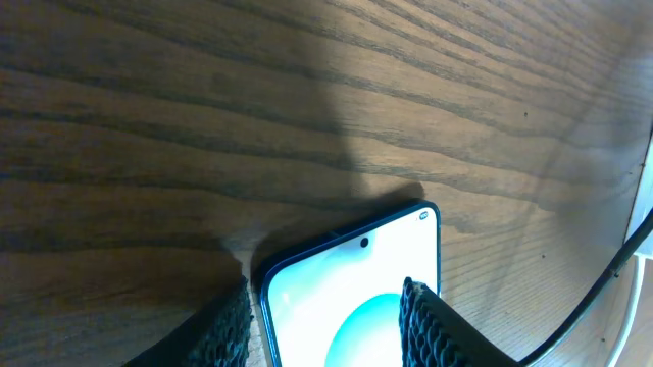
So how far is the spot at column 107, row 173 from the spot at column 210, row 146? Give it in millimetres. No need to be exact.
23 mm
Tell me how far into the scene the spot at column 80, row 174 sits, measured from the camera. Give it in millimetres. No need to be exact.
69 mm
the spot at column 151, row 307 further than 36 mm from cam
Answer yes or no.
yes
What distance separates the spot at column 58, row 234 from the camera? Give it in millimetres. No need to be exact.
69 mm
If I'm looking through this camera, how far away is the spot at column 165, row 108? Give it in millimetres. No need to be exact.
76 mm
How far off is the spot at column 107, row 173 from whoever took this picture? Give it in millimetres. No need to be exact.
72 mm
